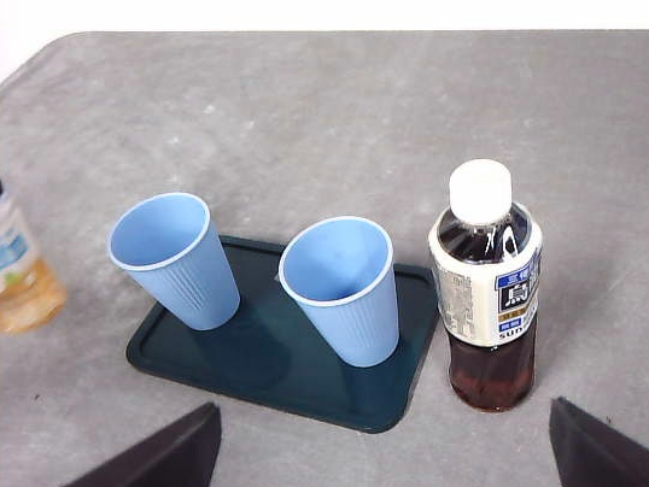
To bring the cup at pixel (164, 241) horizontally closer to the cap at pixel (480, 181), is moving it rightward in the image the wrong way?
no
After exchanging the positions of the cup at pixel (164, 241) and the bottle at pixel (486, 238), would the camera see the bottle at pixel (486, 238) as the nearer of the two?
no
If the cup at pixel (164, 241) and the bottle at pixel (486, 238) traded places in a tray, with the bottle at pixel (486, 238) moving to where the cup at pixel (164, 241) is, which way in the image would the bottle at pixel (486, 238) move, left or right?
left
